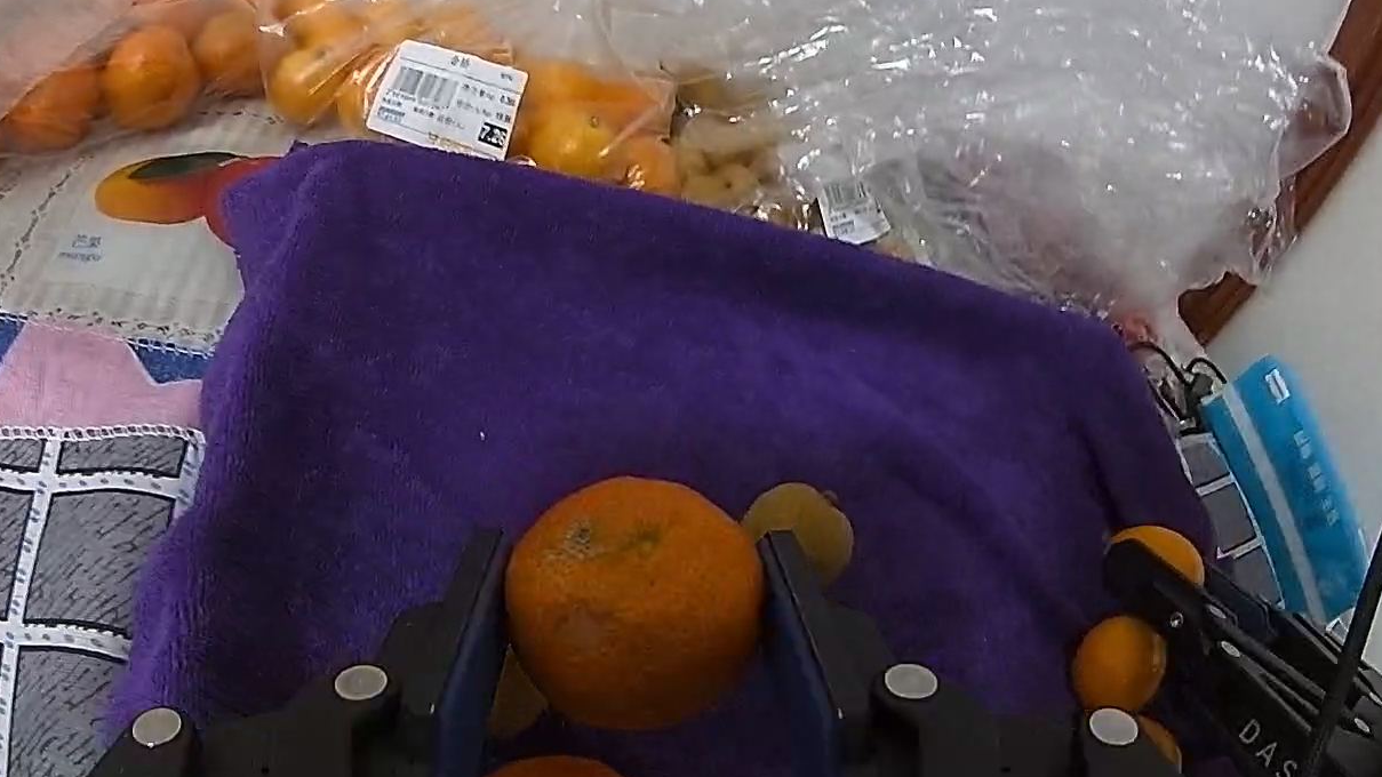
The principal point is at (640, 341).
[request] Compute the position of the mandarin relative to the camera in inches. Axis convention: x right, y down, z forward.
[reply] [0.0, 1.2, 3.7]
